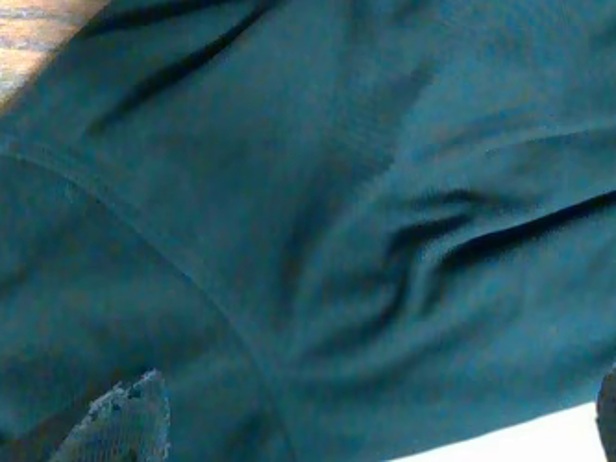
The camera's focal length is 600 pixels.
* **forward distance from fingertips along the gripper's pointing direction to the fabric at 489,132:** 20.5 centimeters.
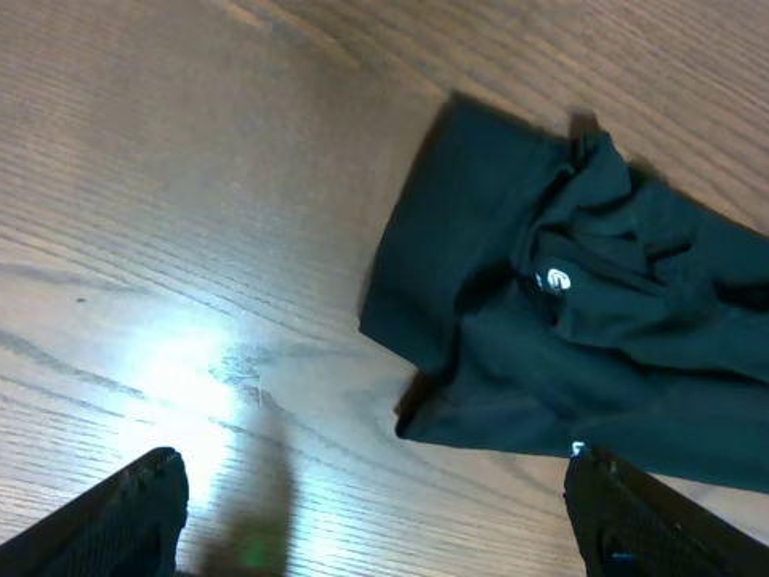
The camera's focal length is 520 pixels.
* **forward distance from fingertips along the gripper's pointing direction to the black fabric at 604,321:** 24.9 centimeters.
